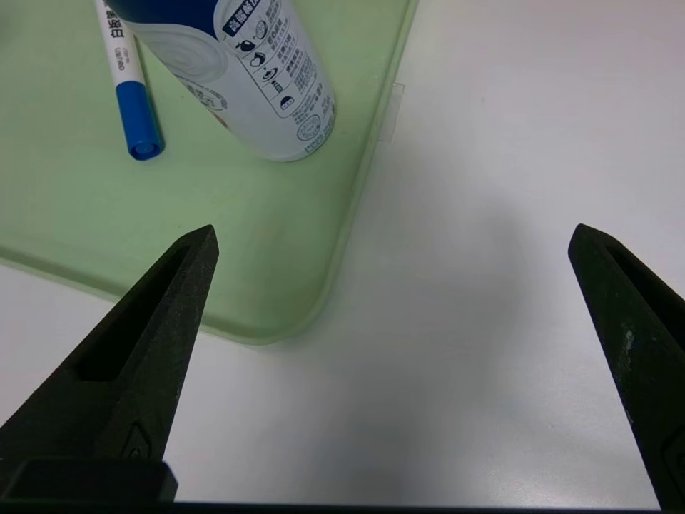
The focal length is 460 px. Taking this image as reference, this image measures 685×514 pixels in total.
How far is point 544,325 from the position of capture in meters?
0.19

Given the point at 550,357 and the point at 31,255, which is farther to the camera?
the point at 31,255

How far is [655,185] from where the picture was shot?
7.49 inches

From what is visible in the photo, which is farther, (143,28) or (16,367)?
(16,367)

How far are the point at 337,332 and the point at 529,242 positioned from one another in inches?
3.61

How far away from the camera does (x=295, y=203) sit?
0.22 metres

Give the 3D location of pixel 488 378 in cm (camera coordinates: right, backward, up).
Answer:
(6.0, -18.9, -5.0)

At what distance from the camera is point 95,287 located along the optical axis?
237 millimetres

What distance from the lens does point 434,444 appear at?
0.619 feet

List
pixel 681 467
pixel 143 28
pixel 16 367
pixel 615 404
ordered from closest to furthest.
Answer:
pixel 681 467, pixel 143 28, pixel 615 404, pixel 16 367

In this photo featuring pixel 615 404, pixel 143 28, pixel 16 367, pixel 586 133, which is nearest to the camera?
pixel 143 28

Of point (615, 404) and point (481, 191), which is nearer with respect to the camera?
point (615, 404)

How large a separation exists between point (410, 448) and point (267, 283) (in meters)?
0.10

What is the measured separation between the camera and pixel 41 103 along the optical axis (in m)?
0.27

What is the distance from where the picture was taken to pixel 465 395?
19.0cm

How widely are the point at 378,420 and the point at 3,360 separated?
0.649ft

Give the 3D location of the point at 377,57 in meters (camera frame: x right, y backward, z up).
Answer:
(0.017, -0.227, 0.098)

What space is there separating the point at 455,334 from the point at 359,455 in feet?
0.21

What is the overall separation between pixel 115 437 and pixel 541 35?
23.3 cm

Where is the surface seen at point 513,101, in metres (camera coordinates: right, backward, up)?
(0.079, -0.211, 0.072)

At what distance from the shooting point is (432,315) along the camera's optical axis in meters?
0.20

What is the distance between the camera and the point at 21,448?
0.06m

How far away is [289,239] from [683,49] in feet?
0.64
